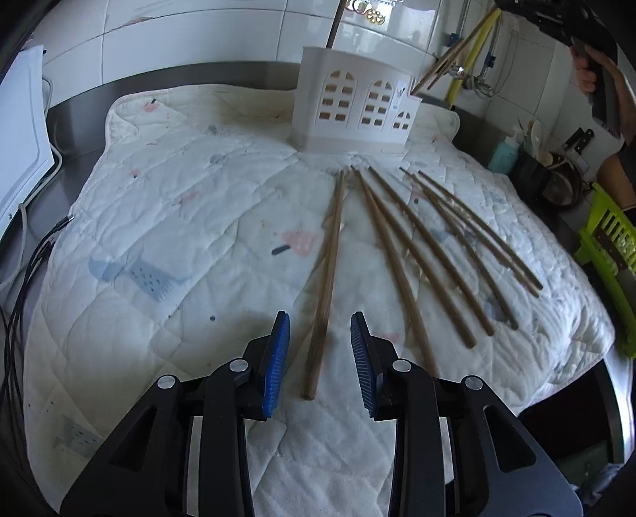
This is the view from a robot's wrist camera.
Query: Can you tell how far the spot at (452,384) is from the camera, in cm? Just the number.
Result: 7
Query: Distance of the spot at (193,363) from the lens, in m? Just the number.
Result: 0.11
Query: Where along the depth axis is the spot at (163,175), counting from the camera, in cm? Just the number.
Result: 22
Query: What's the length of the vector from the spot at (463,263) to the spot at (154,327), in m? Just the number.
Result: 0.25
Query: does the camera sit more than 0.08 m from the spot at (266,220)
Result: yes
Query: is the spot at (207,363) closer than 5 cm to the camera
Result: no
